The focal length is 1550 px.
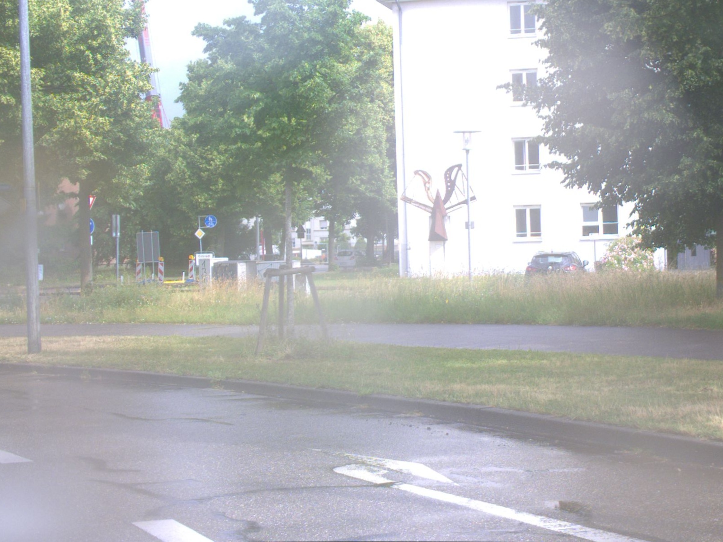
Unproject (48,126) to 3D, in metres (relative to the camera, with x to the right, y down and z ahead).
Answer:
(-5.30, -2.44, 26.21)

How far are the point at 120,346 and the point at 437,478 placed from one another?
50.5 ft

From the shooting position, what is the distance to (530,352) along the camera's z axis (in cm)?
2051

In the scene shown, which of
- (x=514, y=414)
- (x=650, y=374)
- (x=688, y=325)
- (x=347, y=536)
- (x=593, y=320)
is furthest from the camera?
(x=593, y=320)

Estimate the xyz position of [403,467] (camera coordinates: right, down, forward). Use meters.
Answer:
(0.30, 1.39, 11.04)

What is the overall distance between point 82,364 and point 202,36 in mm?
4799

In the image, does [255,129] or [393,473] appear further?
[255,129]

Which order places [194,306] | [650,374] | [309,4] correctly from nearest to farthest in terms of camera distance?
[650,374], [309,4], [194,306]

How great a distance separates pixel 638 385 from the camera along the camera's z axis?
51.8 ft

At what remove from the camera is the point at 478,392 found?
50.2 feet

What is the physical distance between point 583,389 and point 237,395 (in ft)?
13.7

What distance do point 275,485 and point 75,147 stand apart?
1674 centimetres

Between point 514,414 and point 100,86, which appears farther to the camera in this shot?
point 100,86

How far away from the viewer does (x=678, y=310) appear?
82.7 feet

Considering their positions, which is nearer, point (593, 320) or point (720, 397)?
point (720, 397)

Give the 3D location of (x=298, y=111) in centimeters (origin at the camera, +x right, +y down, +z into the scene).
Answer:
(-83, -211, 2057)

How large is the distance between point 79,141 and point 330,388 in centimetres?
1112

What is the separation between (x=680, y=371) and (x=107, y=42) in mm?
13666

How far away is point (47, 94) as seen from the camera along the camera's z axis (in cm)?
2634

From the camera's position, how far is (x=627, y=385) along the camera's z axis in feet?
51.9

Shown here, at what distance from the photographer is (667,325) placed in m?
24.4

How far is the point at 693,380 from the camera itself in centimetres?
1591

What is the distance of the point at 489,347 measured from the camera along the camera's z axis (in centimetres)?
2132
